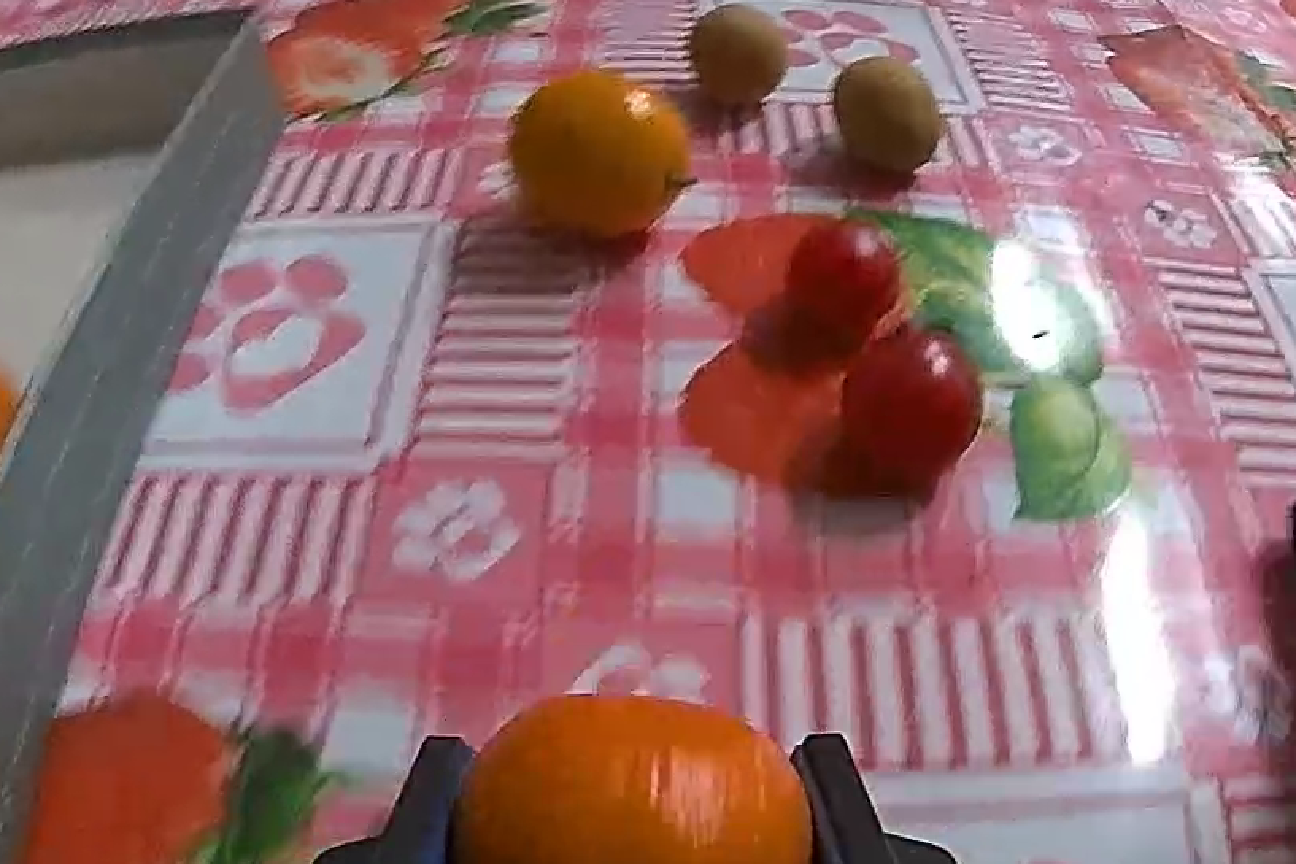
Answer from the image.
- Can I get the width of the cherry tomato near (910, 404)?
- Looks like 0.9in.
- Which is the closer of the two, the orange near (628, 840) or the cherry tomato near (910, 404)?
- The orange is closest.
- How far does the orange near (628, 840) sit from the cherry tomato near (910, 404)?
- Just about 3.3in.
